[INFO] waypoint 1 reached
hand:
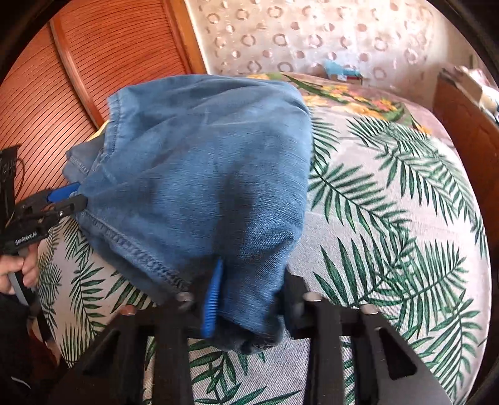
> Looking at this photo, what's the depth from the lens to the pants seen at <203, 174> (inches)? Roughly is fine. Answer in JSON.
{"result_in": 5}
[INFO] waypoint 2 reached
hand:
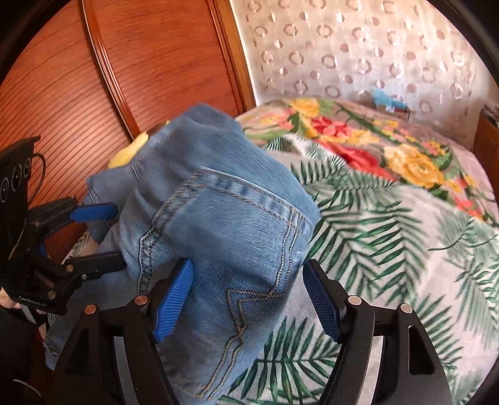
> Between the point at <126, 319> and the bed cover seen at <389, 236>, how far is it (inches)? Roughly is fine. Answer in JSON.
{"result_in": 8}
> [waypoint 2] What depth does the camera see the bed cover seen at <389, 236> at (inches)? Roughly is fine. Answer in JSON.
{"result_in": 6}
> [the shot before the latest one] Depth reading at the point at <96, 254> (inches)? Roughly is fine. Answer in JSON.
{"result_in": 7}
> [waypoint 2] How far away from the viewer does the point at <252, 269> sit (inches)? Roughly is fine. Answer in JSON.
{"result_in": 4}
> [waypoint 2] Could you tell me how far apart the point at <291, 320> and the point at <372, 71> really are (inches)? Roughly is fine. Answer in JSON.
{"result_in": 72}
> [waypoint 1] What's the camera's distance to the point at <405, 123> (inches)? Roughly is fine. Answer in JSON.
{"result_in": 24}
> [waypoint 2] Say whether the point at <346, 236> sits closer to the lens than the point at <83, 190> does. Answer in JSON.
{"result": true}
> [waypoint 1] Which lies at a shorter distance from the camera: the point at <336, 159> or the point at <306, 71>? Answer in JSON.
{"result": "point at <336, 159>"}
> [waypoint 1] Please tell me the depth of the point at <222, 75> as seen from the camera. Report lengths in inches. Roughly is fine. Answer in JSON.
{"result_in": 69}
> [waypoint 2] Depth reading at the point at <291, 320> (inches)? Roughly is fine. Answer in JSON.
{"result_in": 5}
